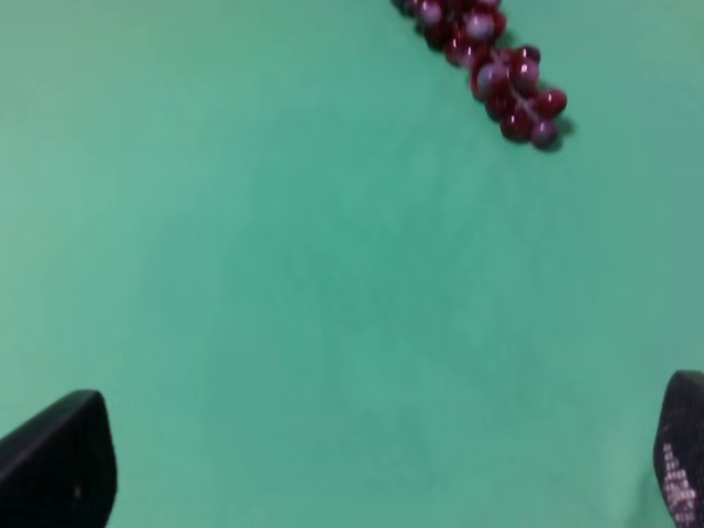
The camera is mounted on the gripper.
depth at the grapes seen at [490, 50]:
17 inches
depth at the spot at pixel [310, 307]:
15 inches
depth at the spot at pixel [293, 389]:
14 inches
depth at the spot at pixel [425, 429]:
14 inches
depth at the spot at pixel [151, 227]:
16 inches
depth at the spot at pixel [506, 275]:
15 inches
